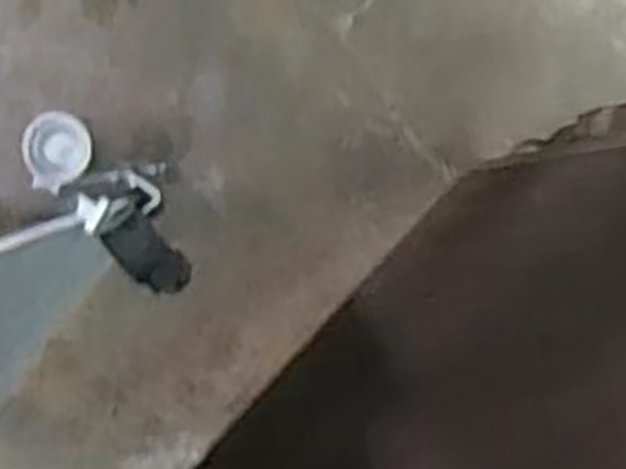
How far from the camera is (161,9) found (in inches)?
37.95

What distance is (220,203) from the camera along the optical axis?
0.99 meters

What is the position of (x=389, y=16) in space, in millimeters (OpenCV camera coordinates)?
(66, -187, 969)

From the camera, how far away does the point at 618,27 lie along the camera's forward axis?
0.99 meters

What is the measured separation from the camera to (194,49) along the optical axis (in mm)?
971

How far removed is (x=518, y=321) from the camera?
2.047 feet

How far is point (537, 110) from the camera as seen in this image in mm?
990

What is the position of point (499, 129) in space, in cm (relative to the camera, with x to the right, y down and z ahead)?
(16.2, -9.1, 99.0)

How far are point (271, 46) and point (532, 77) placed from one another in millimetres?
228

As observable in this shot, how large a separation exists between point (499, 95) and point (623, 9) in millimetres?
131

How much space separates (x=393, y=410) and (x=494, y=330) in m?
0.10

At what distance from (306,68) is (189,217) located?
0.16m

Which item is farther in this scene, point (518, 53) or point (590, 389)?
point (518, 53)

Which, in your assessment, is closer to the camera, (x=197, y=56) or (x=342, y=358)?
(x=342, y=358)

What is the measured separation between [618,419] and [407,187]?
0.47 meters

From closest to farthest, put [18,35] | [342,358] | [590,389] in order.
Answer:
1. [590,389]
2. [342,358]
3. [18,35]

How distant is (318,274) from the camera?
3.310 ft

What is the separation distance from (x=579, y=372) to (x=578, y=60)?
476 mm

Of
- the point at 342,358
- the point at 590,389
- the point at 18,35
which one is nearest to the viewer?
the point at 590,389

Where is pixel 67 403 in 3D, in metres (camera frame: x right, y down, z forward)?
(-0.216, 0.148, 1.012)

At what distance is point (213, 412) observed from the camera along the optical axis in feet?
3.37

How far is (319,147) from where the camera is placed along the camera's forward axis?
991 millimetres
